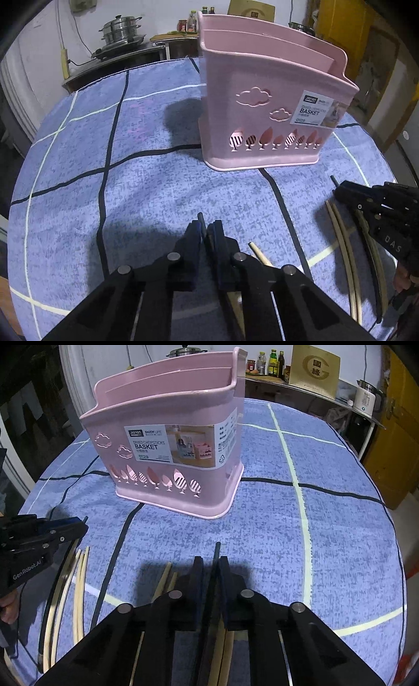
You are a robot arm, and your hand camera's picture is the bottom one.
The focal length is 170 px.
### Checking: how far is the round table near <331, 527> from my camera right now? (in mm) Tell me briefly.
Looks like 133 mm.

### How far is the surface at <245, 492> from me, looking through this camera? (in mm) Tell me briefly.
168 mm.

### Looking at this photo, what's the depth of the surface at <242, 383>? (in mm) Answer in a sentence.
It's roughly 101 mm from the lens.

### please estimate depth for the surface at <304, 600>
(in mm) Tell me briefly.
Roughly 100 mm from the viewpoint.

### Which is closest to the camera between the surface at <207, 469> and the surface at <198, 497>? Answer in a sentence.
The surface at <207, 469> is the nearer one.

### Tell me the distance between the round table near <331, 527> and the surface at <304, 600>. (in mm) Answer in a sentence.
It's about 79 mm.

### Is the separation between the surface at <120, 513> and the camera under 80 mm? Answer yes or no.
No.

